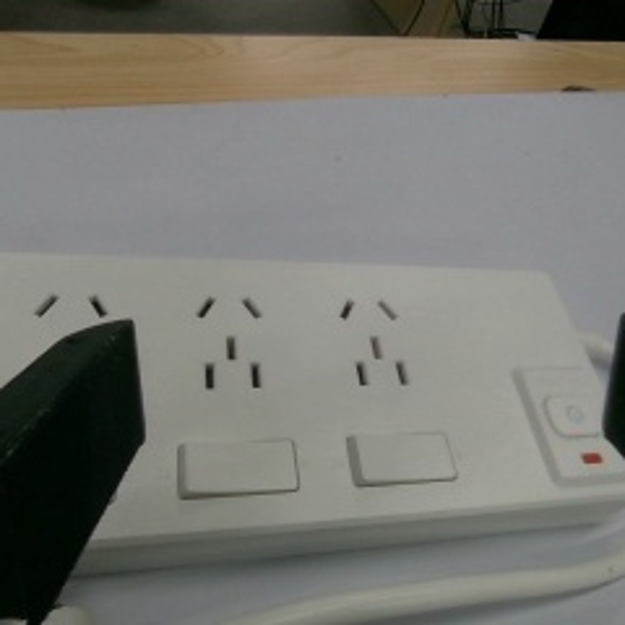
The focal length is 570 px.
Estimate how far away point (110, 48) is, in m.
0.311
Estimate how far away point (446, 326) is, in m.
0.184
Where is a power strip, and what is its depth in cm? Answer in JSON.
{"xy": [373, 397], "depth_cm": 16.2}
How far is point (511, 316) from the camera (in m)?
0.194
